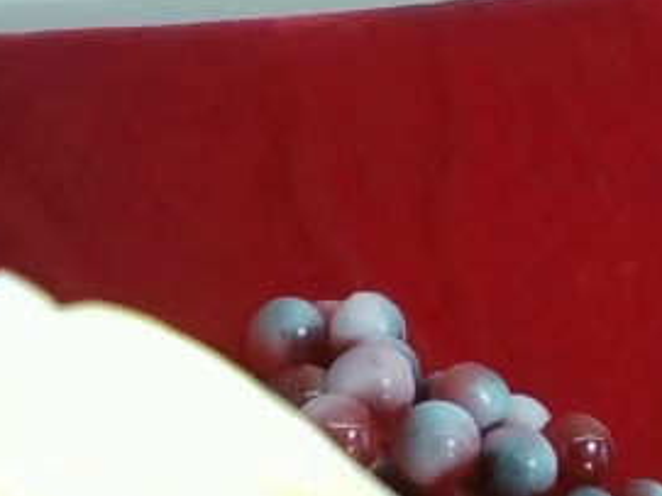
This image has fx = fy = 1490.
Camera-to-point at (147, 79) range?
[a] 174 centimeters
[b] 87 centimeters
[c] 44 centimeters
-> [c]
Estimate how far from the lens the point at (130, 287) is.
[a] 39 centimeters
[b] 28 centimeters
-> [a]
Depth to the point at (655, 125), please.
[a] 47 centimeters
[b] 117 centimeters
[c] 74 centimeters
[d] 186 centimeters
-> [a]
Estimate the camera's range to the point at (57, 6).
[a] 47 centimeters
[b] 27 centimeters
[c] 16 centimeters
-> [a]
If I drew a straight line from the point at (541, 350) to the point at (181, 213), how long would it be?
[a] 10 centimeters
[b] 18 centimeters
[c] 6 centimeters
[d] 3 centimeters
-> [a]
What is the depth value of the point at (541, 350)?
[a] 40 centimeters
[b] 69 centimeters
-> [a]
